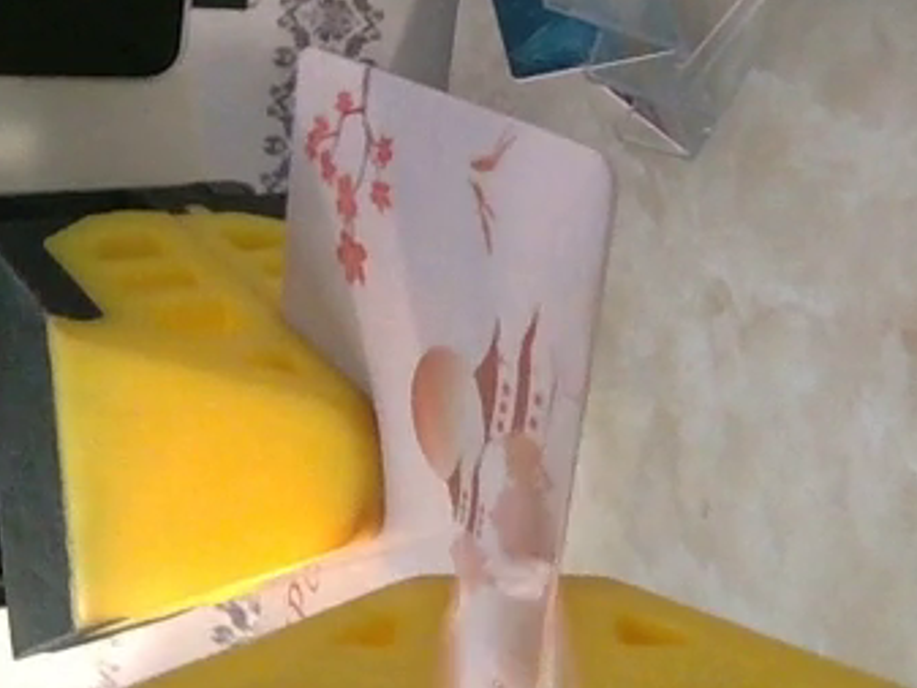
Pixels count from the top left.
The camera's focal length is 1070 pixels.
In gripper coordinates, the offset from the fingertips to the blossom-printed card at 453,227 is 0.5 centimeters left, 3.0 centimeters up and 1.9 centimeters forward.
